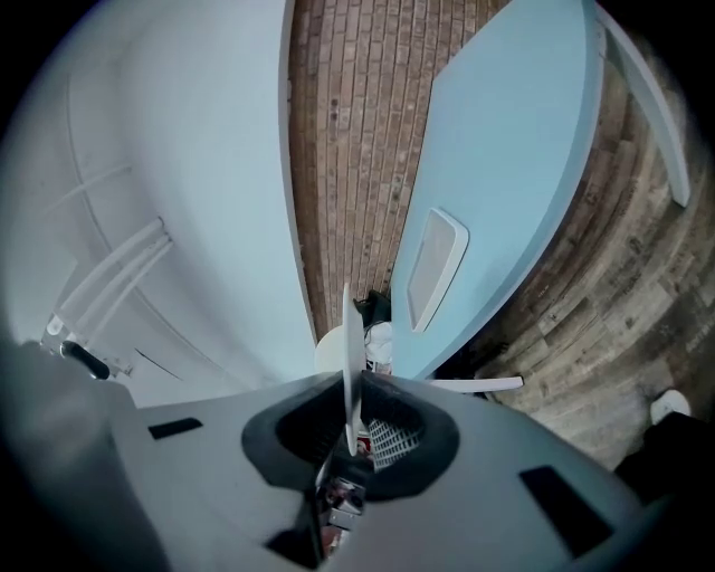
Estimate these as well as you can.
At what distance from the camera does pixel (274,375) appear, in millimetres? Pixel (274,375) sits about 3423 mm away.
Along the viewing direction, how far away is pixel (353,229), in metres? The depth is 1.023 m.
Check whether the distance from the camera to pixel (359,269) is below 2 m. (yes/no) yes
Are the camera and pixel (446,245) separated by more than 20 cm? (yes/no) yes
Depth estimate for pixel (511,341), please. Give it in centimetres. I'd say 79.0 cm.
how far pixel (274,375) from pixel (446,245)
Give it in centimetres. They're about 429.1 cm apart.
